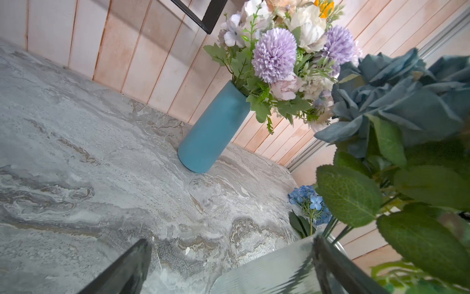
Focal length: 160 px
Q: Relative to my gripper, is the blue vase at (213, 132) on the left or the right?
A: left
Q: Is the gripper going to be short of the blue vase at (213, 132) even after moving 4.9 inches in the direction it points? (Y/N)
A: Y
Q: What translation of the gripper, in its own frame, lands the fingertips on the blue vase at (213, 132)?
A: left 1.3 inches; down 1.6 inches; forward 11.1 inches
